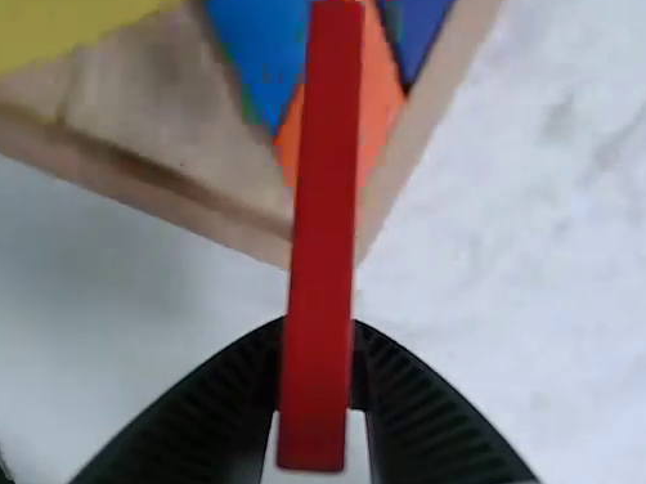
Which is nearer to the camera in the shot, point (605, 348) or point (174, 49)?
point (174, 49)

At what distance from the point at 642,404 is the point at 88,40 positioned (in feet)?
0.68

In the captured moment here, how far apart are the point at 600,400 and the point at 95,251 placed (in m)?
0.17

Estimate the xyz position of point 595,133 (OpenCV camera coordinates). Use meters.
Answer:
(0.071, -0.028, 0.154)

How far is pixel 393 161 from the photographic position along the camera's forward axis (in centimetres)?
15.0

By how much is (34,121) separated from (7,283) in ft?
0.20

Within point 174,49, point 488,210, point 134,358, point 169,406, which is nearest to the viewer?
point 169,406

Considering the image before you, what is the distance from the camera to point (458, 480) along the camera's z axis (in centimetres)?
8.4

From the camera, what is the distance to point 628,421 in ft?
0.69

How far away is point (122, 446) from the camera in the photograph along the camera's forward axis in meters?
0.09

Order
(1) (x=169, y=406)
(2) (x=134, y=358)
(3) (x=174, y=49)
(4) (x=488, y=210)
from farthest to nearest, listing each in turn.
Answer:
(2) (x=134, y=358) > (4) (x=488, y=210) > (3) (x=174, y=49) > (1) (x=169, y=406)

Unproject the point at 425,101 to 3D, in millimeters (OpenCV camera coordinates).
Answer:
(25, -34, 142)

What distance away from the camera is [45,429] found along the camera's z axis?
22.3 cm

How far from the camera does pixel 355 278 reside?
18.0 cm

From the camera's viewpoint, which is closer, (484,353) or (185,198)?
(185,198)

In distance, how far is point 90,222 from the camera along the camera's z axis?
0.566ft

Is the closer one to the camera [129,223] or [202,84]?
[202,84]

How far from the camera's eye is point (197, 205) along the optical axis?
0.521ft

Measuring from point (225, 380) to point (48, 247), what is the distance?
0.10 metres

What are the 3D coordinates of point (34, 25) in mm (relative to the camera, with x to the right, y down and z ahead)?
(-67, -51, 136)

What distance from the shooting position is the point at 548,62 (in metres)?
0.14

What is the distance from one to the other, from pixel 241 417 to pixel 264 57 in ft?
0.27

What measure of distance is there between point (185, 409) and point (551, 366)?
0.460 feet
